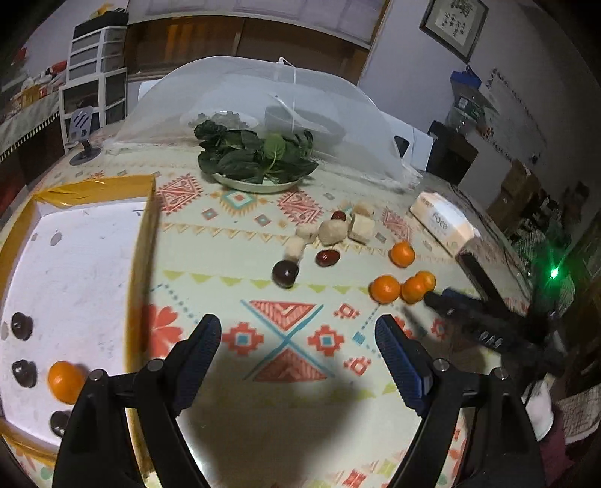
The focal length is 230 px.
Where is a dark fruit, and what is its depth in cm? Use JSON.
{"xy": [284, 273], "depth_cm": 22.1}
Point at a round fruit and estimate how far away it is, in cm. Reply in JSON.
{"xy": [385, 290], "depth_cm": 23.9}
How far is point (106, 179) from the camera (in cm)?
20.9
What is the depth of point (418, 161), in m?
0.942
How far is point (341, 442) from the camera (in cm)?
14.0
